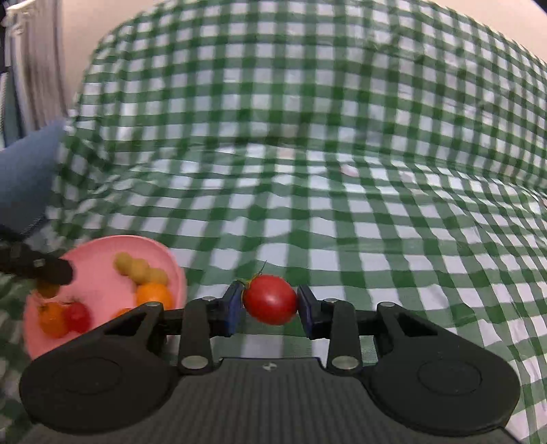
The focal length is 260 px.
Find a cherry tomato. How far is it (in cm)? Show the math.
Position in the image: (268, 298)
Endpoints: (249, 284), (293, 315)
Span in the image = √((293 - 249)² + (315 - 284)²) = 54 px
True span ≈ 2.9 cm
Distance = focal length · true span / span in the image = 260 · 2.9 / 54 = 14.0 cm
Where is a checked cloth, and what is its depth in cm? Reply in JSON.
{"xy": [363, 148], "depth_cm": 50.2}
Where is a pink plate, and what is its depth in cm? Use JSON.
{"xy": [107, 292], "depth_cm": 24.1}
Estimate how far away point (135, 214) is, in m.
0.366
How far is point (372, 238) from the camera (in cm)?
31.5
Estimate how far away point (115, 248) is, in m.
0.284
